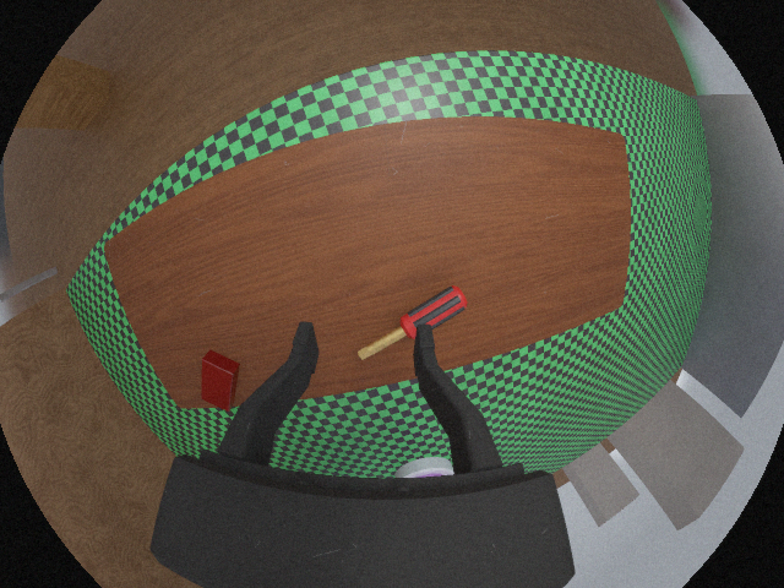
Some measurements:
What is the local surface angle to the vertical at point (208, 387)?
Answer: 89°
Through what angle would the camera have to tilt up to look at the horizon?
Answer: 69°
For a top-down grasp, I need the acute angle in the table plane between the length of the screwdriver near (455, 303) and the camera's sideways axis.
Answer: 31°
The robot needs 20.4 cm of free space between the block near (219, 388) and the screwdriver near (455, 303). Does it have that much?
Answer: nope
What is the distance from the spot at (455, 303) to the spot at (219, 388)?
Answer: 24.6 cm
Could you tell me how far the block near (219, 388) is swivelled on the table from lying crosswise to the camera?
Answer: 64°
